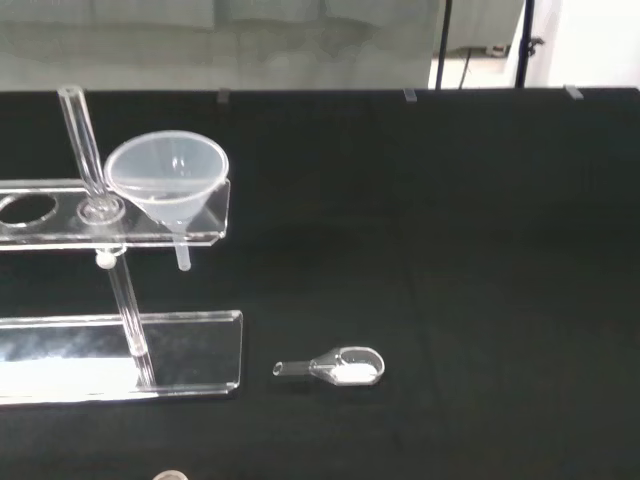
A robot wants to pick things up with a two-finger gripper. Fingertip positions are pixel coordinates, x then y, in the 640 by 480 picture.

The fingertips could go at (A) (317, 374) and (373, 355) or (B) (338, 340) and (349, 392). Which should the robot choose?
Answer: B

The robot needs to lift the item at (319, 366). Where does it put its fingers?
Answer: [[346, 386], [349, 345]]

